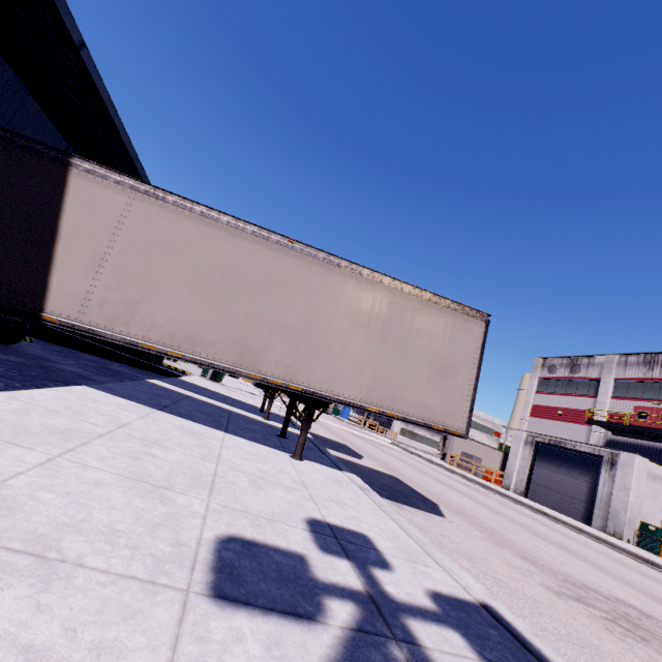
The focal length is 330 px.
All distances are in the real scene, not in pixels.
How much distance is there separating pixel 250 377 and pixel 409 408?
3.25 meters

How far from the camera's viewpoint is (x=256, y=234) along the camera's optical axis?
20.9ft

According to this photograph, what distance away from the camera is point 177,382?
1221cm

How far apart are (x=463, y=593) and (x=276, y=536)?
1.84 metres

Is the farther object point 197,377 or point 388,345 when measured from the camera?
point 197,377

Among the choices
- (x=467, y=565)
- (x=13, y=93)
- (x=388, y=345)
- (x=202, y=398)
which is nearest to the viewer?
(x=467, y=565)

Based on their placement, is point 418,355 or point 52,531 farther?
point 418,355

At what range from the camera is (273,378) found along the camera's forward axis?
6148 millimetres

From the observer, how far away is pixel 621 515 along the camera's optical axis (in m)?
18.9

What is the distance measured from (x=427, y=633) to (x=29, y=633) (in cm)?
217

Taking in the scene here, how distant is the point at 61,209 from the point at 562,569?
11.8 metres

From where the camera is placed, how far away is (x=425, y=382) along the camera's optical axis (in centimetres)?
698

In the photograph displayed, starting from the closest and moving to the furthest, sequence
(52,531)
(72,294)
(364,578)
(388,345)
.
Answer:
1. (52,531)
2. (364,578)
3. (72,294)
4. (388,345)

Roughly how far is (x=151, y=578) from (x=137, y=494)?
100cm

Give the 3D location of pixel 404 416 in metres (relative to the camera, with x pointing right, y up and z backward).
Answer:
(1.50, -1.74, -6.73)

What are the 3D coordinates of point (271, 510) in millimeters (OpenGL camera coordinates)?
(-585, -1765, -3256)

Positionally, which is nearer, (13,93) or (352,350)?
(352,350)

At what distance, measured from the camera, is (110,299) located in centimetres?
559

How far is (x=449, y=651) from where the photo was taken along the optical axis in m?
2.06

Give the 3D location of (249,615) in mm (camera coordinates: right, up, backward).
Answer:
(-419, -1471, -1709)

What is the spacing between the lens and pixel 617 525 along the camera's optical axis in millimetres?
18859

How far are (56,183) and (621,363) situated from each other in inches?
1576

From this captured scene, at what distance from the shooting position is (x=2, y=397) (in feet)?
11.6
